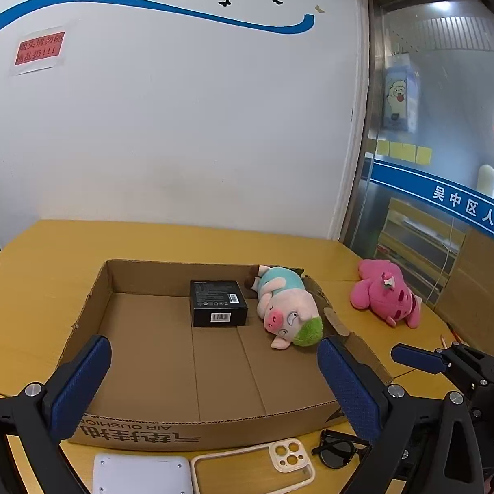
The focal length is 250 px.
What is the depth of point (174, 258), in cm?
70.2
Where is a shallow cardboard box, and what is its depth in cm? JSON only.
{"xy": [177, 428], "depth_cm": 20.3}
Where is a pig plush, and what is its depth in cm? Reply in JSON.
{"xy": [285, 308], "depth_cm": 41.1}
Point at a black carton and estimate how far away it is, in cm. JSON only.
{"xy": [218, 304], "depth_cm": 44.8}
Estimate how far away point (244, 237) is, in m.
0.95
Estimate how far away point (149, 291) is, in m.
0.51
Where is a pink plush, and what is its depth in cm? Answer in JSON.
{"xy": [384, 296], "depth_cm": 52.5}
